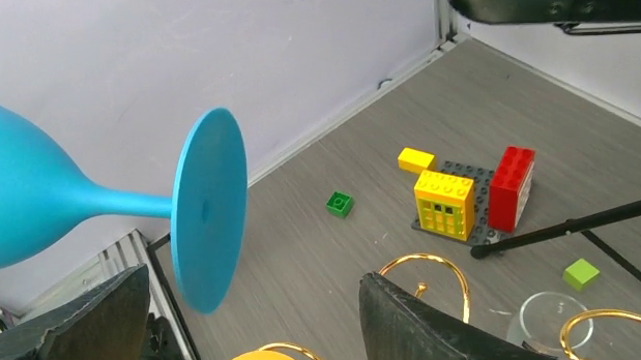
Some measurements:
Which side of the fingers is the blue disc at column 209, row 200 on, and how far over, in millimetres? Approximately 15 mm to the left.
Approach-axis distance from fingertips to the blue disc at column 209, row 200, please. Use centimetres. That'd be 3 cm.
